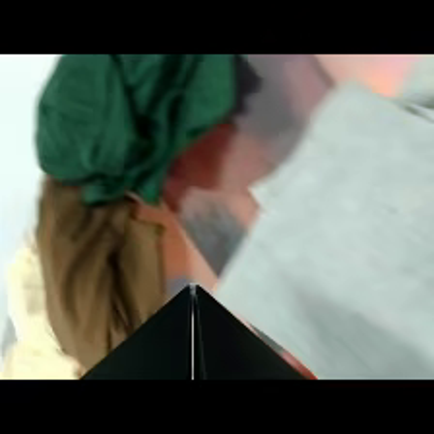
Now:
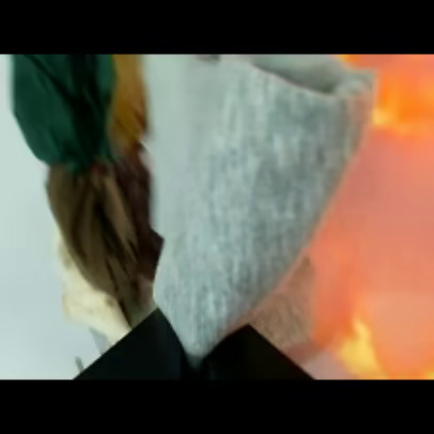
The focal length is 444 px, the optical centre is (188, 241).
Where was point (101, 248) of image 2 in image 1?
[98, 298]
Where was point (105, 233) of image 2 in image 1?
[110, 277]
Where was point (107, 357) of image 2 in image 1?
on the gripper
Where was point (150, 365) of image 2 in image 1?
on the gripper
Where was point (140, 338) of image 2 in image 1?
on the gripper
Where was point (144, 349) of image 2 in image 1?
on the gripper
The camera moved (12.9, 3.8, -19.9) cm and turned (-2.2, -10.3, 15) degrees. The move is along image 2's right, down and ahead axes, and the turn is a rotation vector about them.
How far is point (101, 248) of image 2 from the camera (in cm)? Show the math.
Match in image 1: (98, 298)
Lens distortion: small
Corrected for the turn = (98, 298) rotated by (2.2, 10.3, -15) degrees = (193, 291)
Disparity in x = 193 − 101 = 92 px
Pixels from centre = 193 − 188 = 5 px
Depth = (focal length × move right − pixels from centre × move ahead) ÷ disparity = (444 × 12.9 − 5 × (-19.9)) ÷ 92 = (5727.6 − (-99.5)) ÷ 92 = 5827.1 ÷ 92 = 63.3 cm
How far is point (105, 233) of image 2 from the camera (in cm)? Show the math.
Match in image 1: (110, 277)
Lens distortion: small
Corrected for the turn = (110, 277) rotated by (2.2, 10.3, -15) degrees = (199, 268)
Disparity in x = 199 − 105 = 94 px
Pixels from centre = 199 − 188 = 11 px
Depth = (focal length × move right − pixels from centre × move ahead) ÷ disparity = (444 × 12.9 − 11 × (-19.9)) ÷ 94 = (5727.6 − (-218.9)) ÷ 94 = 5946.5 ÷ 94 = 63.3 cm
